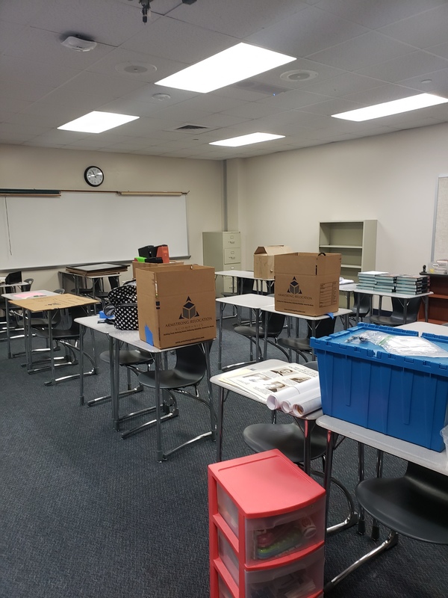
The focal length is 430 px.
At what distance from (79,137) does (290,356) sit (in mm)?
4312

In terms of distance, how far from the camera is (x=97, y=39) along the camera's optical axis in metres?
2.85

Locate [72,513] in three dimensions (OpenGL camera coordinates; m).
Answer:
(-0.80, -1.13, -2.30)

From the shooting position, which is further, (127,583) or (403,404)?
(127,583)

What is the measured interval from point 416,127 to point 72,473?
6.00 m

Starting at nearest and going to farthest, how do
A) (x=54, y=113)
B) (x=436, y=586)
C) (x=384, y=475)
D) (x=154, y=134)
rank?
(x=436, y=586)
(x=384, y=475)
(x=54, y=113)
(x=154, y=134)

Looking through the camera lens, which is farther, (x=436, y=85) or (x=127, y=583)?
(x=436, y=85)

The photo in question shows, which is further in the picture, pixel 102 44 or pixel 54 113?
pixel 54 113

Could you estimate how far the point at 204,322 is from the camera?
2.85 meters

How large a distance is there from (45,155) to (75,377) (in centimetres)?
420

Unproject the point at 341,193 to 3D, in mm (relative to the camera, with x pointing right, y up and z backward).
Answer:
(1940, 1743, -7172)

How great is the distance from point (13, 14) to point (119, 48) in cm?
72

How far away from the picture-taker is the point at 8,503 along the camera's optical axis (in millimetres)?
2396

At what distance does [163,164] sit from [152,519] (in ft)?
23.0

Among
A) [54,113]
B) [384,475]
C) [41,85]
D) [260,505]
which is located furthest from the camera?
[54,113]

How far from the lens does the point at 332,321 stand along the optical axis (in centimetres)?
374

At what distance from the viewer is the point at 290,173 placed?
26.1 feet

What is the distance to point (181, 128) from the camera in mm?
5766

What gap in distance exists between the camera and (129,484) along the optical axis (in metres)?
2.54

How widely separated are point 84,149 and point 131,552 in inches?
260

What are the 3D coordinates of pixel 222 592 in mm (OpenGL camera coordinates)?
(-4, -1074, -1593)

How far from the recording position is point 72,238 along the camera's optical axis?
24.0 ft

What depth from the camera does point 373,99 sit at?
4488mm
